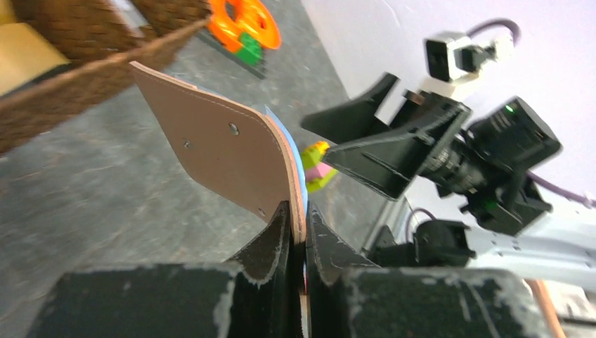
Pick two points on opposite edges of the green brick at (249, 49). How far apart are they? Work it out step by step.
Real size ≈ 3.3 cm
Edge pixels: (242, 59), (256, 40)
Size in pixels = √((256 - 242)² + (59 - 40)²) = 24 px
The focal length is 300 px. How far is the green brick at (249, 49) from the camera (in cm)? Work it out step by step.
Depth = focal length · real size / size in pixels = 300 · 3.3 / 24 = 41.2 cm
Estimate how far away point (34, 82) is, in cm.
20.4
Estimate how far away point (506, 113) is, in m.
0.29
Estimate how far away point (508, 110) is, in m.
0.29
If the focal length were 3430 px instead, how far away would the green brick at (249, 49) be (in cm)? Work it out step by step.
Depth = focal length · real size / size in pixels = 3430 · 3.3 / 24 = 471.6 cm
